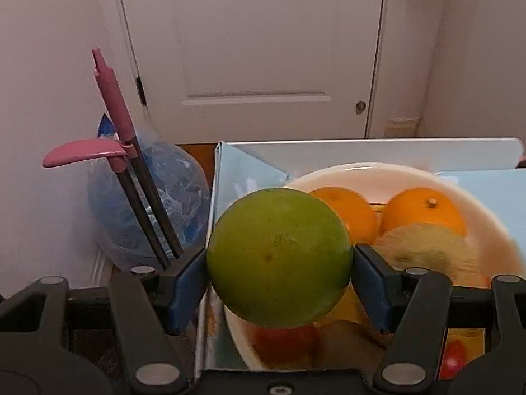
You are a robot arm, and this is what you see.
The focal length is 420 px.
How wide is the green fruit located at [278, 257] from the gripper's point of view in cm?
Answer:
4.8 centimetres
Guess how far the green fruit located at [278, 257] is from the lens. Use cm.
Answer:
12.5 centimetres
